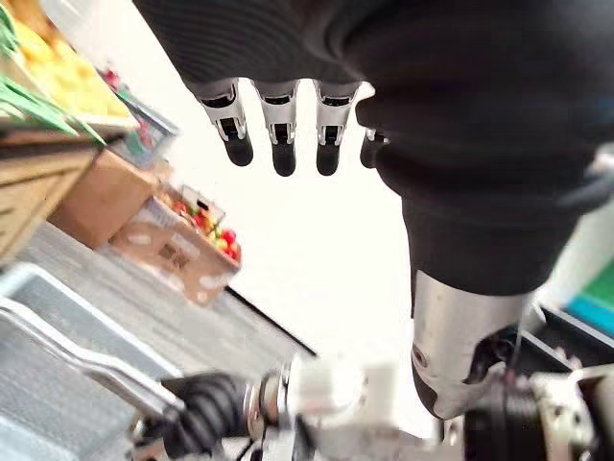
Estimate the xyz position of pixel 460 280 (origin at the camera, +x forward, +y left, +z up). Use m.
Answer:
(0.085, -0.043, -0.012)

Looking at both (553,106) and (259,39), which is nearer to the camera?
(553,106)

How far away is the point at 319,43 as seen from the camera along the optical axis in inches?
2.56

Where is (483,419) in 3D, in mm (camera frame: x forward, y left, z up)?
(182, -106, -114)

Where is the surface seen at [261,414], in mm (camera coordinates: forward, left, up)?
(250, 47, -151)

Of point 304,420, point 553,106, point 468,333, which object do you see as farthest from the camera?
point 304,420

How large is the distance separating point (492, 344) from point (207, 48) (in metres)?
0.129

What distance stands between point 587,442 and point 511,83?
212 mm

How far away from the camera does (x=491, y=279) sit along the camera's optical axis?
8.0 centimetres

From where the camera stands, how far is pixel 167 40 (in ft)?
0.242

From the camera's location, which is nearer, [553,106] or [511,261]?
[553,106]

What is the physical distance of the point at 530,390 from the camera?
184 mm

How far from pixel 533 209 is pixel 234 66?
3.27 inches

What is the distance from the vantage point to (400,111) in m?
0.057

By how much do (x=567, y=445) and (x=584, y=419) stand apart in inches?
0.71

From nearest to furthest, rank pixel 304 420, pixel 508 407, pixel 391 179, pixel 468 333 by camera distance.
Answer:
1. pixel 391 179
2. pixel 468 333
3. pixel 508 407
4. pixel 304 420

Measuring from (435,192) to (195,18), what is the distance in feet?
0.223

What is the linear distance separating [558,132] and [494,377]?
0.111 meters

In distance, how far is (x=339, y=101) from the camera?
13.4 centimetres

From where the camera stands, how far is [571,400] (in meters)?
0.171

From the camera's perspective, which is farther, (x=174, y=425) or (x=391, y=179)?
(x=174, y=425)

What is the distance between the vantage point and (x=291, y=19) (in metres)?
0.065

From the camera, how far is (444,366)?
4.75 inches
